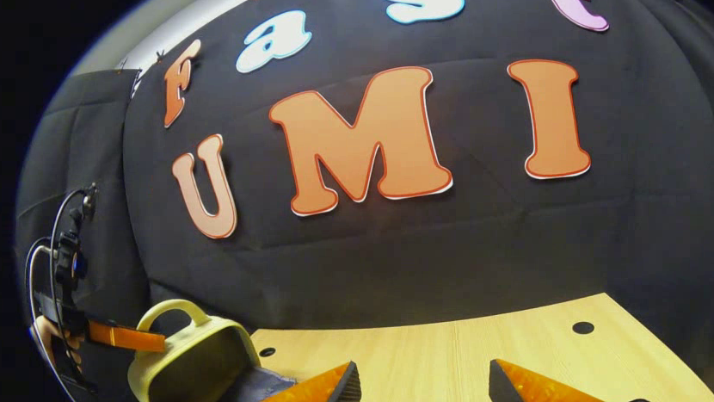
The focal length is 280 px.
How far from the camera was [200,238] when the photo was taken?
736mm

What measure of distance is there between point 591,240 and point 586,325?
22.9 centimetres

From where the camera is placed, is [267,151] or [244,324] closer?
[267,151]

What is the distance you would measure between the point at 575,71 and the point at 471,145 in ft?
1.053

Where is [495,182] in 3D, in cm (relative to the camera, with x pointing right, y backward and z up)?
(27.0, -49.9, 5.0)

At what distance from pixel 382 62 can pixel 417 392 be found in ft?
2.387

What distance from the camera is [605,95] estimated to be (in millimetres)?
377

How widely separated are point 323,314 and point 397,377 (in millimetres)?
309

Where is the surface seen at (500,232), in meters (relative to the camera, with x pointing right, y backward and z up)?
(0.298, -0.519, -0.069)

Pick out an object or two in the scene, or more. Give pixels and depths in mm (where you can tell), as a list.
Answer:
- light wooden table (449, 358): 458 mm
- raised lid (187, 366)

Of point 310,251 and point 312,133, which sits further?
point 310,251

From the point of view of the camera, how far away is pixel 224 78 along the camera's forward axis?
60.7 cm

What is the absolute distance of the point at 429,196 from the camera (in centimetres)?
54.1

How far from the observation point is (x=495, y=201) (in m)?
0.508

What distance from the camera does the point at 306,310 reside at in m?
0.707

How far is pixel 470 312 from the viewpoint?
0.584m

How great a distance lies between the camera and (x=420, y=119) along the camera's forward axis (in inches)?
19.90
